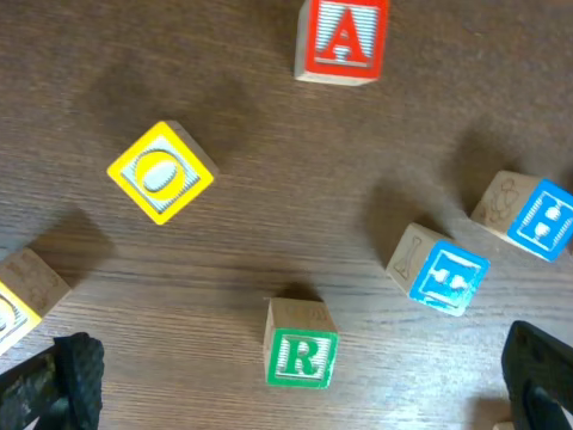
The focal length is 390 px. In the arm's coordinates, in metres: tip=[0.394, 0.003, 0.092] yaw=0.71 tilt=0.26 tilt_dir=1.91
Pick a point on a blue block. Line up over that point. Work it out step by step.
Blue block: pixel (453, 272)
Going straight down, the gripper lands at: (268, 240)
Offset right in the picture: about 0.083 m
Offset up in the picture: about -0.008 m
Picture right, in the arm's axes = (cos(yaw), sin(yaw)) = (cos(0.71), sin(0.71)) = (0.758, 0.652)
Picture up, in the arm's axes = (-sin(yaw), cos(yaw)) = (-0.652, 0.758)
Move = offset right * picture right + offset up * picture up = 0.083 * (0.758, 0.652) + (-0.008) * (-0.652, 0.758) = (0.068, 0.048) m
Goal = tip + move = (0.394, 0.003) + (0.068, 0.048) = (0.462, 0.051) m
Distance to move = sqrt(0.068^2 + 0.048^2) = 0.083 m
Lined up already (within 0.02 m)? 0.083 >= 0.02, so no
